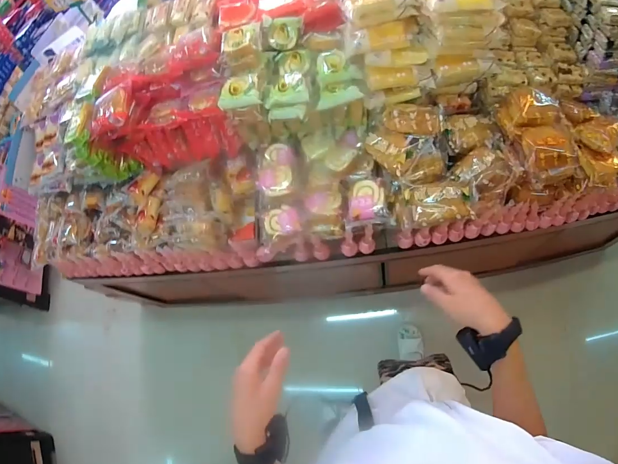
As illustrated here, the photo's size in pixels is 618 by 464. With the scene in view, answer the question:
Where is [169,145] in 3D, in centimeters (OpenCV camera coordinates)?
(-37.1, -22.2, 83.6)

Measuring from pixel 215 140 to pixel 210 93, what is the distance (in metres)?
0.130

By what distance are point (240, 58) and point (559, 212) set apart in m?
0.861

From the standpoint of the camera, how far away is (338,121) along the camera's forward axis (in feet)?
2.515

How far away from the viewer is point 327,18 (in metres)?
0.695

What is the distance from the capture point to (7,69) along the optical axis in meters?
1.494

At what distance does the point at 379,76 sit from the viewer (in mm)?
689

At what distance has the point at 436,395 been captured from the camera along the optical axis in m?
0.494

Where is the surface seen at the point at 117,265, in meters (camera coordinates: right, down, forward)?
(-0.580, 0.110, 0.926)

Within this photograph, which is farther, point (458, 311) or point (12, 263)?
point (12, 263)

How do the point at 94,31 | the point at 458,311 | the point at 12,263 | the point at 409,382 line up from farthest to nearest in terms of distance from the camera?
the point at 12,263
the point at 94,31
the point at 409,382
the point at 458,311

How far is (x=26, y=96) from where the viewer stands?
91.1 cm

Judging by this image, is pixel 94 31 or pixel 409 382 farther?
pixel 94 31

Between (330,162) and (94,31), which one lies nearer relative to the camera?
(330,162)

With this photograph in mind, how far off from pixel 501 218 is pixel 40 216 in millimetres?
1411

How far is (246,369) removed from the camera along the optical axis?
0.423 meters

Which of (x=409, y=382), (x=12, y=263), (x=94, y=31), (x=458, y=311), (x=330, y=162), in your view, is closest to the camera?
(x=458, y=311)

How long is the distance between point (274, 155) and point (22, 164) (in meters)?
0.996

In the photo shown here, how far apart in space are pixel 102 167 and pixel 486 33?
101.2 centimetres

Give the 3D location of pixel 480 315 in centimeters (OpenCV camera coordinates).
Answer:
(22.3, 11.3, 40.2)

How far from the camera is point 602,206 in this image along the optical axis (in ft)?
2.305

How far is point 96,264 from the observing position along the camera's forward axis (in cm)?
94.5

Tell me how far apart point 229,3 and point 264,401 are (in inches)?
34.89
